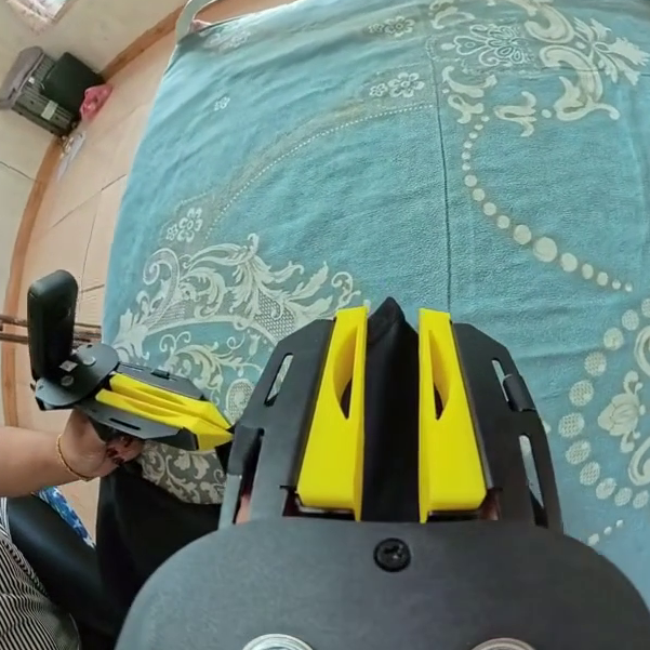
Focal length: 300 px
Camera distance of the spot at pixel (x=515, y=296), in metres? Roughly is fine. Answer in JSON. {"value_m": 0.19}
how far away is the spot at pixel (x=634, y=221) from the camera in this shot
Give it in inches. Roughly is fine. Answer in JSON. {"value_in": 6}
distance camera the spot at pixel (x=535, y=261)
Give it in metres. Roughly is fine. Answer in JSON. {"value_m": 0.19}
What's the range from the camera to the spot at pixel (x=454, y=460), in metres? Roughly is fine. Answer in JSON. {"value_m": 0.06}
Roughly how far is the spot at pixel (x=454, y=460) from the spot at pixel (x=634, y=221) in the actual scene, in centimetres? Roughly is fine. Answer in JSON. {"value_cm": 27}
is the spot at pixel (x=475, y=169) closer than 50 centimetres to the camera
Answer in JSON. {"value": true}
